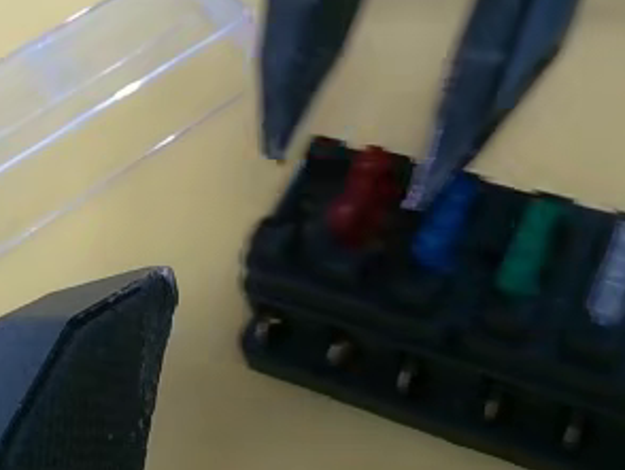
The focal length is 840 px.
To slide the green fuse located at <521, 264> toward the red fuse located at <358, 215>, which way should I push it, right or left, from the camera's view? left
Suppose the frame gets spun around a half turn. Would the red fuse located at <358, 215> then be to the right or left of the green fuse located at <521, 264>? right
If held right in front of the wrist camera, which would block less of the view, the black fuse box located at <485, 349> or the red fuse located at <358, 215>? the red fuse
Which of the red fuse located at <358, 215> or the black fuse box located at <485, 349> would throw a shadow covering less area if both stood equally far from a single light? the red fuse
